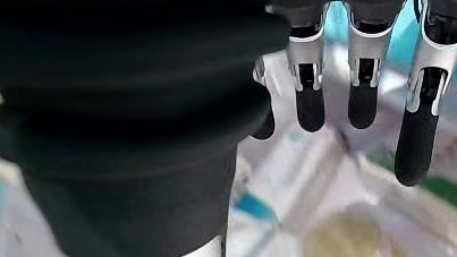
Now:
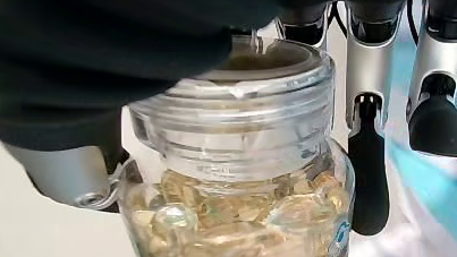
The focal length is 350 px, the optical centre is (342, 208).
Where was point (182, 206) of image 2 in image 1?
out of view
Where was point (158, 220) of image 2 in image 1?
out of view
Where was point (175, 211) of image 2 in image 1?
out of view
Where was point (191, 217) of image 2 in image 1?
out of view
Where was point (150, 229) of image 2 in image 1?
out of view
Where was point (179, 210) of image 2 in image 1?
out of view
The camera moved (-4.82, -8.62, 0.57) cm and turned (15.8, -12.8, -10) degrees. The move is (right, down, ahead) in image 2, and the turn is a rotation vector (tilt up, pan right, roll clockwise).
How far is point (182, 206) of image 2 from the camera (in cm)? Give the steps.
In image 1: out of view, so can't triangulate
Depth by eye ≈ 7.4 cm
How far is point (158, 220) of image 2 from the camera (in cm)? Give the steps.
In image 1: out of view, so can't triangulate
Depth by eye ≈ 7.4 cm
